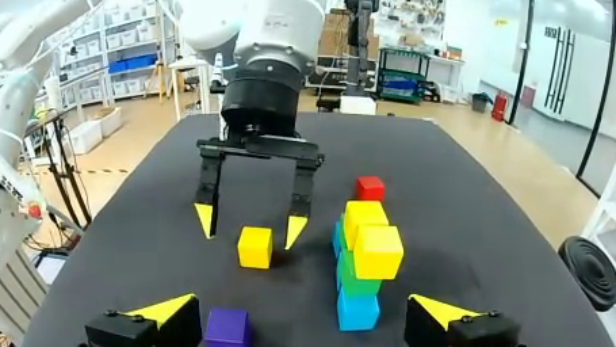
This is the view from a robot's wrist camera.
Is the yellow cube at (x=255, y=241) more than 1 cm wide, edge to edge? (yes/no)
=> Yes
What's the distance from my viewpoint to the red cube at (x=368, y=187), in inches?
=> 14.8 in
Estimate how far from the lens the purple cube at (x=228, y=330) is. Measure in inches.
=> 7.6 in
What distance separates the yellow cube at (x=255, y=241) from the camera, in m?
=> 0.277 m
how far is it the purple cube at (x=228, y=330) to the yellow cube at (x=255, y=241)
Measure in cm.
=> 10.1 cm
